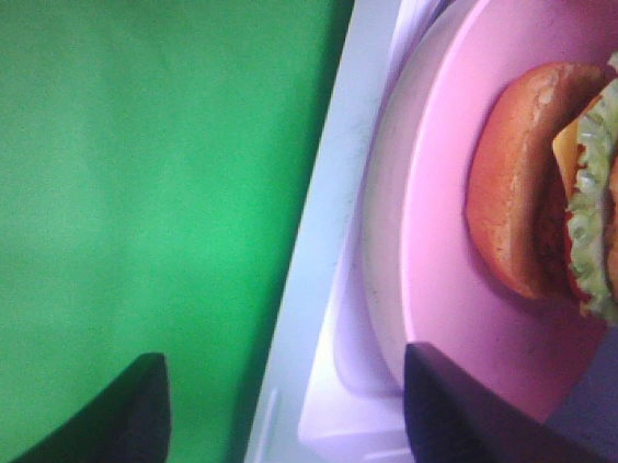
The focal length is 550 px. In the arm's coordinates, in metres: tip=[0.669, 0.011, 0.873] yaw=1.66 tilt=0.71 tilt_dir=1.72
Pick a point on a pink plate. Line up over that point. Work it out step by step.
Pink plate: at (432, 292)
Going straight down, the gripper lands at: (91, 262)
Offset right in the picture ≈ 0.128 m
Offset up in the picture ≈ -0.030 m
Picture right, in the arm's axes = (cos(yaw), sin(yaw)) = (cos(1.66), sin(1.66)) = (-0.089, 0.996)
Picture up, in the arm's axes = (-sin(yaw), cos(yaw)) = (-0.996, -0.089)
Move = offset right · picture right + offset up · picture up = 0.128 · (-0.089, 0.996) + (-0.030) · (-0.996, -0.089) = (0.018, 0.130) m
Target = tip + move = (0.669, 0.011) + (0.018, 0.130) = (0.687, 0.141) m
Distance to move = √(0.018² + 0.130²) = 0.131 m
Lined up to begin with (within 0.02 m)? 0.131 ≥ 0.02, so no
